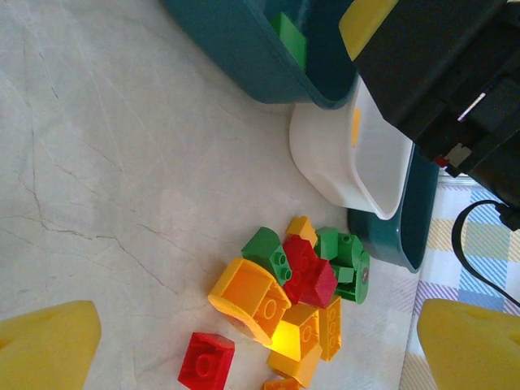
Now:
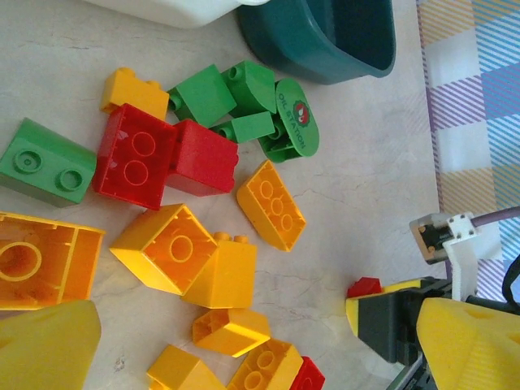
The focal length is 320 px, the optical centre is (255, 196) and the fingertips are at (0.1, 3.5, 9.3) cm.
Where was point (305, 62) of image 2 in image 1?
[377, 246]
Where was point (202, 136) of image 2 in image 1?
[328, 272]
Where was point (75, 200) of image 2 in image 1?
[282, 285]
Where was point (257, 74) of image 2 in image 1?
[356, 244]
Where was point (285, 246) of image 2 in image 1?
[327, 358]
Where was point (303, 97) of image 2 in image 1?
[368, 266]
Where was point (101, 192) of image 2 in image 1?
[285, 284]
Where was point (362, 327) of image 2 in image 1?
out of view
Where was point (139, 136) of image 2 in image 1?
[304, 259]
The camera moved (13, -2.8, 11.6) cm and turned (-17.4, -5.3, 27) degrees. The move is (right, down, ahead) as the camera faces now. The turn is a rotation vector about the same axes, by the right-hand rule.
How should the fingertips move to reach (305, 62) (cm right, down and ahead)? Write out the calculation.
Match in image 1: (377, 246)
Lens distortion: small
Without the rotation = (377, 246) rotated by (17.4, 5.3, -27) degrees = (402, 79)
Disparity in x = 402 - 305 = 97 px
Pixels from centre = 402 - 255 = 147 px
Depth = (focal length * move right - pixels from centre * move ahead) / disparity = (320 * 13 - 147 * 11.6) / 97 = (4160 - 1705.2) / 97 = 2454.8 / 97 = 25.3 cm
Right of the camera = (x - centre x) * depth / focal length = (305 - 255) * 25.3 / 320 = 4.0 cm
Down from the camera = (y - centre y) * depth / focal length = (62 - 196) * 25.3 / 320 = -10.6 cm
Offset = (right, down, depth) - fingertips = (4.0, -10.6, 25.3) - (0.1, 3.5, 9.3) = (3.9, -14.1, 16.0) cm
Between the fingers? no
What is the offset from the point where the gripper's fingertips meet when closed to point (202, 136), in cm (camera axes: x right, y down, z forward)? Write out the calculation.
Match in image 1: (328, 272)
Lens distortion: small
Without the rotation = (328, 272) rotated by (17.4, 5.3, -27) degrees = (363, 129)
Disparity in x = 363 - 202 = 161 px
Pixels from centre = 363 - 255 = 108 px
Depth = (focal length * move right - pixels from centre * move ahead) / disparity = (320 * 13 - 108 * 11.6) / 161 = (4160 - 1252.8) / 161 = 2907.2 / 161 = 18.1 cm
Right of the camera = (x - centre x) * depth / focal length = (202 - 255) * 18.1 / 320 = -3.0 cm
Down from the camera = (y - centre y) * depth / focal length = (136 - 196) * 18.1 / 320 = -3.4 cm
Offset = (right, down, depth) - fingertips = (-3.0, -3.4, 18.1) - (0.1, 3.5, 9.3) = (-3.1, -6.9, 8.8) cm
Between the fingers? no
